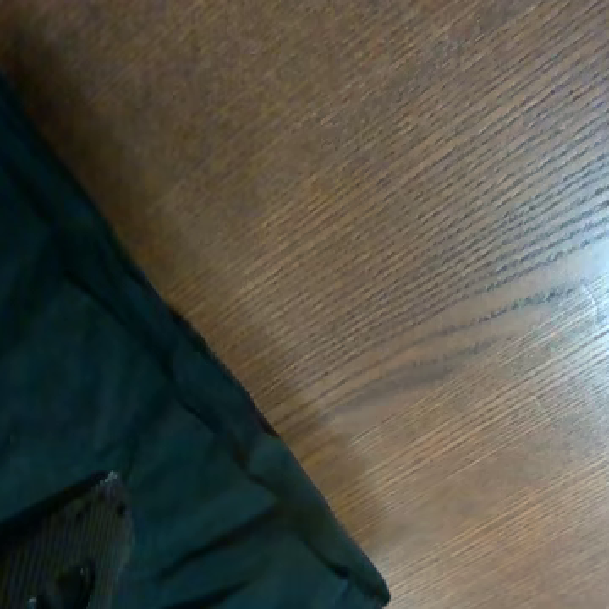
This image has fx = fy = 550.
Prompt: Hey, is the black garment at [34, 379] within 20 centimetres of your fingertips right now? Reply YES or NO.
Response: YES.

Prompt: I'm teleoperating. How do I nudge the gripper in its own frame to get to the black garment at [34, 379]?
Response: 12.0 centimetres to the left, 3.1 centimetres down, 8.6 centimetres forward.

